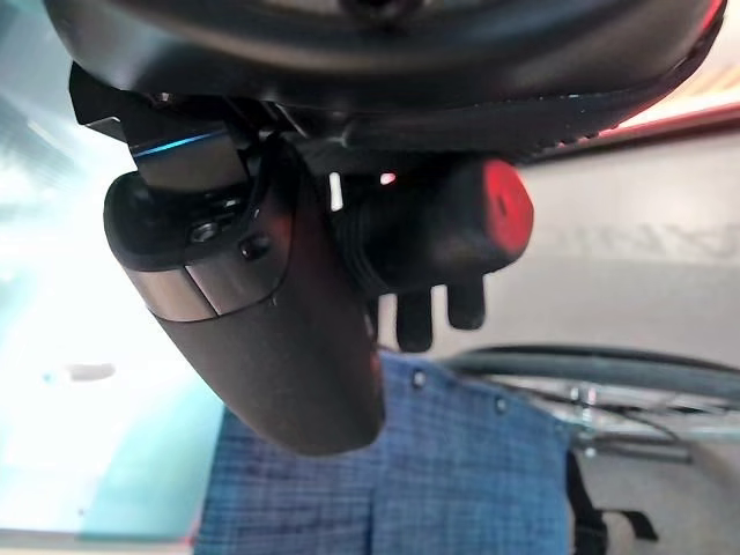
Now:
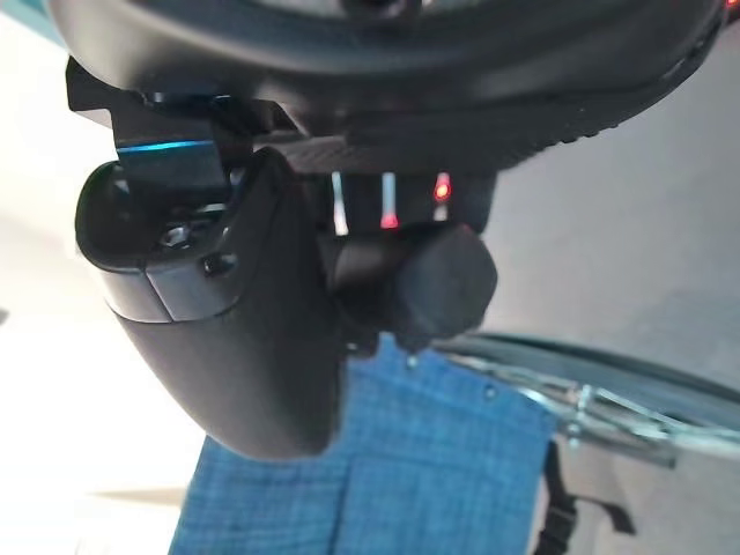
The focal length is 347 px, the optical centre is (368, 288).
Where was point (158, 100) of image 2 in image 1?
on the gripper
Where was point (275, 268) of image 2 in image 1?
on the gripper
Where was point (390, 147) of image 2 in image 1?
on the gripper
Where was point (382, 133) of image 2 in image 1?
on the gripper
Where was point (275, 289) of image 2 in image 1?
on the gripper
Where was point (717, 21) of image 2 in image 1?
on the gripper
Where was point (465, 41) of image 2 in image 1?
on the gripper
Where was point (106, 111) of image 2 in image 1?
on the gripper
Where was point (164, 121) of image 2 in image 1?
on the gripper
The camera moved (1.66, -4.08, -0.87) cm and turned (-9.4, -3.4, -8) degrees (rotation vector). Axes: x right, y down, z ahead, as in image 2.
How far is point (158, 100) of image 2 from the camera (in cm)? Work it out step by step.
Match in image 1: it moves with the camera, so can't triangulate
Estimated depth ≈ 5.4 cm
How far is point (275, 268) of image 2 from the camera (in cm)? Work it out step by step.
Match in image 1: it moves with the camera, so can't triangulate
Estimated depth ≈ 6.2 cm
